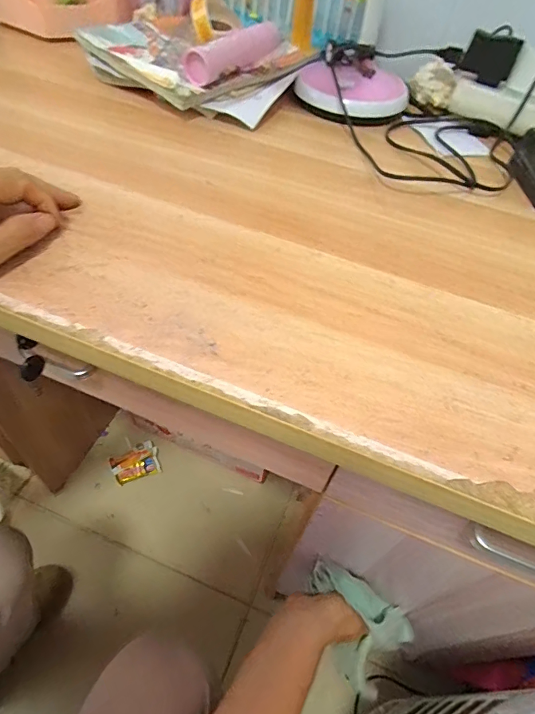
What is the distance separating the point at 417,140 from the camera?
1.624ft

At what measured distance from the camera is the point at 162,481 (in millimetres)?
922

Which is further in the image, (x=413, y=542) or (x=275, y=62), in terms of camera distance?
(x=275, y=62)

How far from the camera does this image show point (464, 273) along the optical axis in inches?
13.38

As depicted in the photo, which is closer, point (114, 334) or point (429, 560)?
point (114, 334)

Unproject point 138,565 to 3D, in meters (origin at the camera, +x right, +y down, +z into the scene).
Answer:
(-0.257, 0.414, 0.835)

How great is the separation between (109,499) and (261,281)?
2.490 ft

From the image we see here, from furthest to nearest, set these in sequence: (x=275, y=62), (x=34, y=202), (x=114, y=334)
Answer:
1. (x=275, y=62)
2. (x=34, y=202)
3. (x=114, y=334)

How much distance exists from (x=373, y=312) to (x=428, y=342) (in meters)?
0.04

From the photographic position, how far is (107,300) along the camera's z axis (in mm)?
282

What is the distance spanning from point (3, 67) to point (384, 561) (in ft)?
2.38

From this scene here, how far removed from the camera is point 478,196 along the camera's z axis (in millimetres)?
428

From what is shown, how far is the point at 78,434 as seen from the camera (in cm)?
92.3

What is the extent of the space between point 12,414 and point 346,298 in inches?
29.79

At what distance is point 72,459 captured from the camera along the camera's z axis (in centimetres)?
94.4

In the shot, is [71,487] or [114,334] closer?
[114,334]

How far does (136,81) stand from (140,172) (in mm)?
176

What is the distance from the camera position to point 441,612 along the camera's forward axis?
18.10 inches

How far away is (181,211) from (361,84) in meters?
0.32

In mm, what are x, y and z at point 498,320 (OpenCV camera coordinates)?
(168, -27, 306)

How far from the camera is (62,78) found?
522mm

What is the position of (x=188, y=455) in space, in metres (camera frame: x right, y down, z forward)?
(-0.180, 0.225, 0.954)

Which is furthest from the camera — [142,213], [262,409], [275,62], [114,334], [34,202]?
[275,62]
